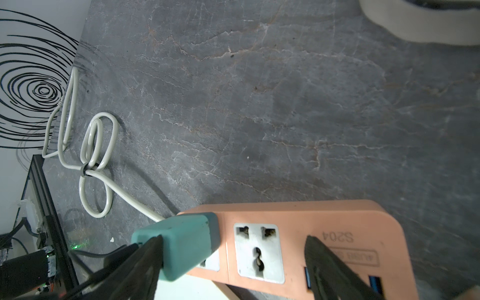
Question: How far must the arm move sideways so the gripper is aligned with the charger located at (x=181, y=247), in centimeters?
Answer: 3.2 cm left

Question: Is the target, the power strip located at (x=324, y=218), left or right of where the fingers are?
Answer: Right

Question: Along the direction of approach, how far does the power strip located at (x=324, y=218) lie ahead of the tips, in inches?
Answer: 0.3 in

